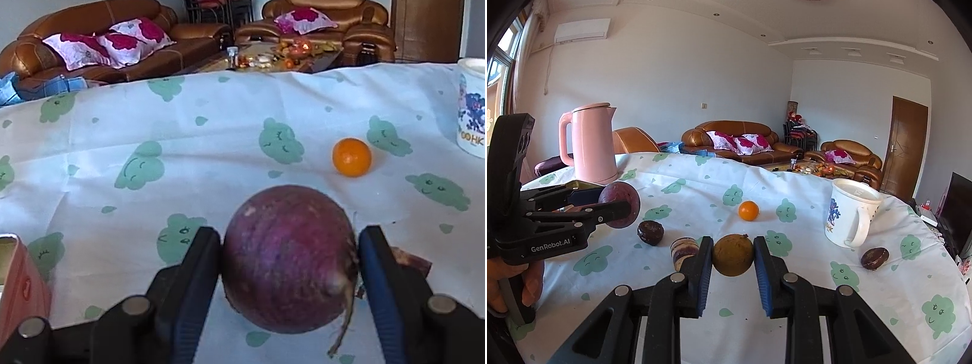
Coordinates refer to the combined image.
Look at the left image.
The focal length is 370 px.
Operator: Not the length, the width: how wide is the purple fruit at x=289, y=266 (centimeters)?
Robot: 4.4 cm
